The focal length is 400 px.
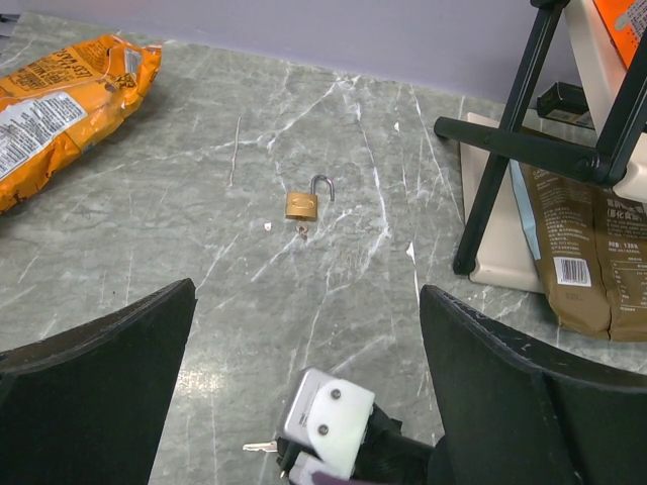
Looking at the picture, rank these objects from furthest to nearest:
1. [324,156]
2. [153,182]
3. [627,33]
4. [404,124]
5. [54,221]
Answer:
[404,124]
[324,156]
[153,182]
[54,221]
[627,33]

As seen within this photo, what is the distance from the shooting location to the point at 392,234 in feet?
1.613

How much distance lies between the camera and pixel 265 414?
0.374 meters

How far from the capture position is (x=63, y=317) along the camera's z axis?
14.40 inches

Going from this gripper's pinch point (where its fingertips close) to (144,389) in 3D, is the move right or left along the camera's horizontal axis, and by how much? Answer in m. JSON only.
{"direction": "left", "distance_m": 0.043}

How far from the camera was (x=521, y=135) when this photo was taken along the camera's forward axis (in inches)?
14.95

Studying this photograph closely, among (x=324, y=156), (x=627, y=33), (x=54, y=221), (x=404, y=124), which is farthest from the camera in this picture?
(x=404, y=124)

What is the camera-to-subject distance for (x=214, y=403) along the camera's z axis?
1.206 ft

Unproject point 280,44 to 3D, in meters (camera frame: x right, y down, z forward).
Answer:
(-0.059, -0.282, 0.555)

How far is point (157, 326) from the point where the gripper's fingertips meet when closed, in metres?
0.054

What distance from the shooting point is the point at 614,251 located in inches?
19.75

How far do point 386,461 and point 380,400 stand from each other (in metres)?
0.149

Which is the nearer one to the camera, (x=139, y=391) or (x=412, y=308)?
(x=139, y=391)

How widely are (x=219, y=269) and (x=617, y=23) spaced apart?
0.447 metres

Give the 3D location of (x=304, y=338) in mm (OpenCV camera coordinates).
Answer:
(-18, 98, 412)

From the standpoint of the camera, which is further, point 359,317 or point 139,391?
point 359,317

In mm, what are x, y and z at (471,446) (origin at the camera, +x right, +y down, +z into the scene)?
(37, 49, 96)

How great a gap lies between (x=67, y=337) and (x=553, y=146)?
367 millimetres

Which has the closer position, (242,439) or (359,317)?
(242,439)

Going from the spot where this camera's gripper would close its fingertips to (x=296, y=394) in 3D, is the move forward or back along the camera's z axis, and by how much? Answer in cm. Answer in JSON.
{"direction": "forward", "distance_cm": 7.3}

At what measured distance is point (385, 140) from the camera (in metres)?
0.553

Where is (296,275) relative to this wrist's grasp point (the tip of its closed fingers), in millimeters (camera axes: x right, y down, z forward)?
(-22, 16, 290)

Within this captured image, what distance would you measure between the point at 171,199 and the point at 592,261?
0.504m

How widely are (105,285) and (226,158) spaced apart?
0.650 feet

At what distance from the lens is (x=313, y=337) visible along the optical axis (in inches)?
16.33

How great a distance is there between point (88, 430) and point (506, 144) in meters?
0.420

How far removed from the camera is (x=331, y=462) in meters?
0.209
